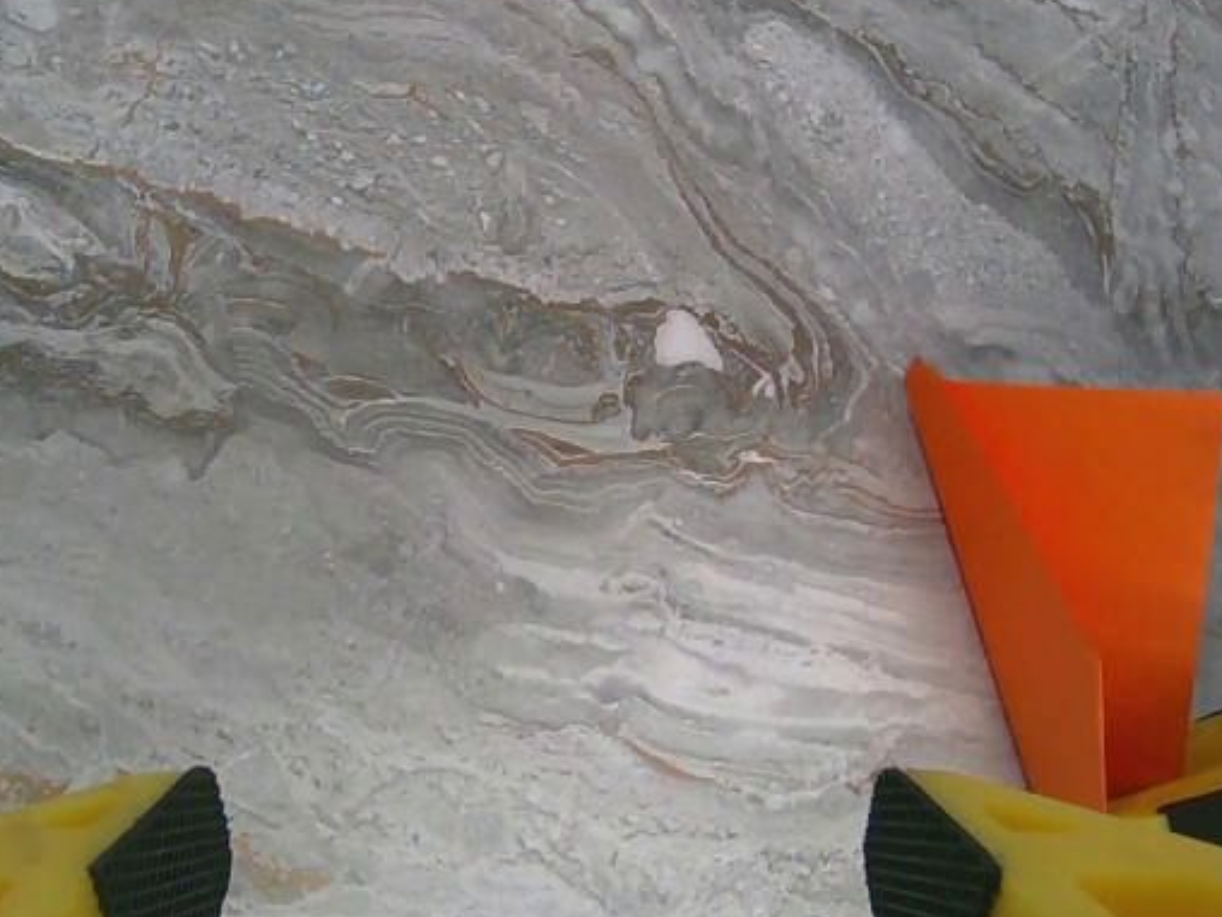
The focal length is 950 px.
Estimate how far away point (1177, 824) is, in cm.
21.8
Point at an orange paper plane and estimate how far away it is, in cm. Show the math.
Position in the image: (1076, 489)
Edge pixels: (1025, 773), (1068, 388)
Apparent size = sqrt((1068 - 1025)^2 + (773 - 388)^2) = 387 px
Physical size ≈ 10.8 cm
Depth = focal length * physical size / apparent size = 950 * 10.8 / 387 = 26.5 cm
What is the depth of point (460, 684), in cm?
21.5
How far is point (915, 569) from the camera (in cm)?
27.4
